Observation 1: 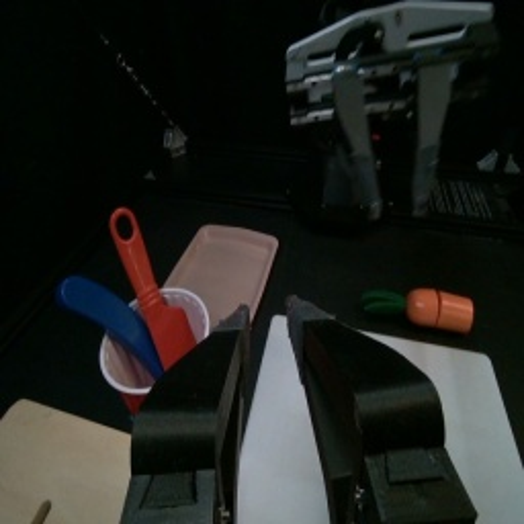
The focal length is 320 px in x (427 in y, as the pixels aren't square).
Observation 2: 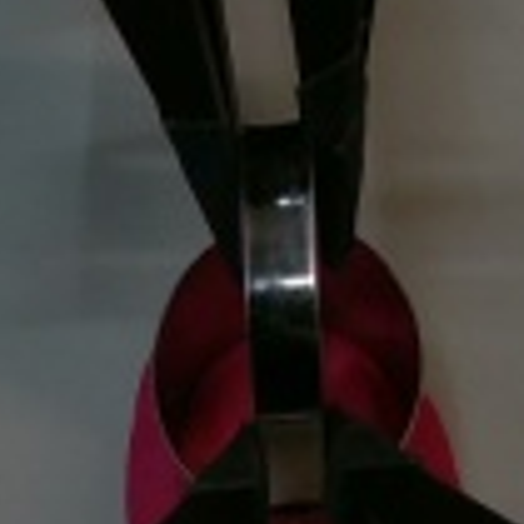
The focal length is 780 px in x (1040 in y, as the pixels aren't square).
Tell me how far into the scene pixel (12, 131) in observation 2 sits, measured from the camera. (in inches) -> 9.3 inches
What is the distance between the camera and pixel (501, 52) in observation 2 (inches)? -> 9.5 inches
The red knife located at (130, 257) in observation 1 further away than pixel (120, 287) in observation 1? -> no
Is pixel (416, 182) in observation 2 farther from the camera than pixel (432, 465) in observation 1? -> yes
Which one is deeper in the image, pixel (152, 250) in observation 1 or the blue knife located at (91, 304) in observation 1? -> pixel (152, 250) in observation 1
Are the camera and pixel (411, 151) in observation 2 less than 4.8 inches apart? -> no
